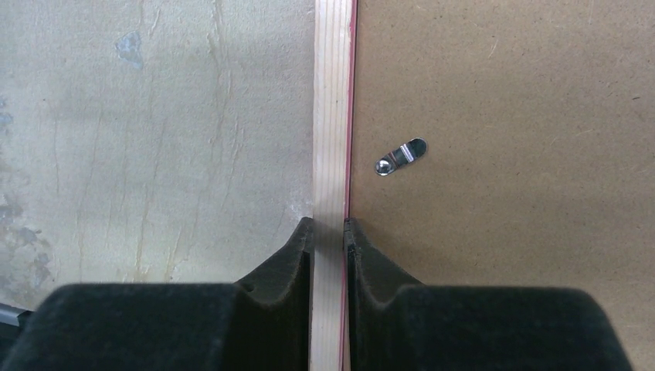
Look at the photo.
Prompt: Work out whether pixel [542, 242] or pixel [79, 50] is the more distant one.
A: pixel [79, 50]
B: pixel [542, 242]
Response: A

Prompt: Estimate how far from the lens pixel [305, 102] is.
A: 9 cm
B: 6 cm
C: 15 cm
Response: C

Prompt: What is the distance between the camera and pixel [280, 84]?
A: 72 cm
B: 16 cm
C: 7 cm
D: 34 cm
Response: B

